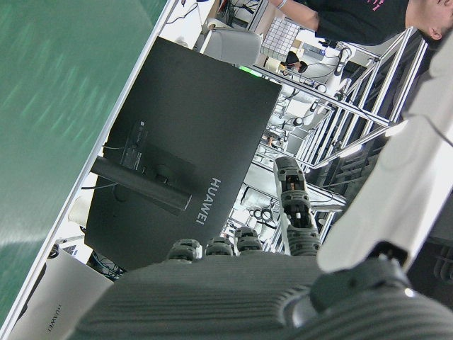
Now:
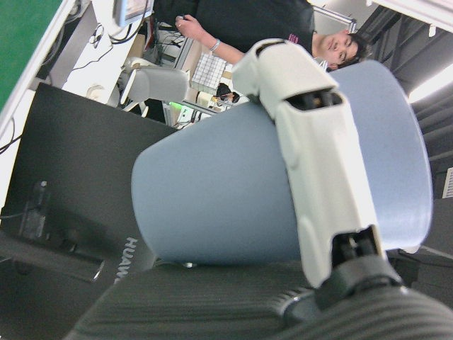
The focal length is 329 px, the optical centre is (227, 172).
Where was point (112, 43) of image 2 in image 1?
[196, 1]
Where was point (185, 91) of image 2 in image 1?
[257, 55]
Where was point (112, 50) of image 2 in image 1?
[197, 8]
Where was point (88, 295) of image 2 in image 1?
[173, 225]
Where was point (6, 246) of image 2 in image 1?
[114, 172]
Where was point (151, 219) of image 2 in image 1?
moved
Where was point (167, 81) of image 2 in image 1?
[240, 44]
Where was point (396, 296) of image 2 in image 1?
on the gripper
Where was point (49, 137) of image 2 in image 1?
[150, 81]
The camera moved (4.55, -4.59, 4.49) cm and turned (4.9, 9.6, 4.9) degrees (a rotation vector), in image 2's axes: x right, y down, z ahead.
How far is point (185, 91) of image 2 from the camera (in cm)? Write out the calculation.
Same point in image 1: (257, 55)
Lens distortion: small
With the camera's turn undone = (257, 55) rotated by (-4.9, -9.6, -4.9) degrees = (193, 86)
Parallax in x = 193 - 185 = 8 px, too small to triangulate
Depth by eye ~ 211.6 cm
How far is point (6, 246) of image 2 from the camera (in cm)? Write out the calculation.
Same point in image 1: (114, 172)
Lens distortion: small
With the camera's turn undone = (114, 172) rotated by (-4.9, -9.6, -4.9) degrees = (49, 214)
Parallax in x = 49 - 6 = 43 px
Pixels from centre = 49 - 227 = -178 px
Depth = (focal length * move right - pixels from centre * move ahead) / parallax = (329 * 4.55 - (-178) * 4.49) / 43 = (1496.95 - (-799.22)) / 43 = 2296.17 / 43 = 53.4 cm
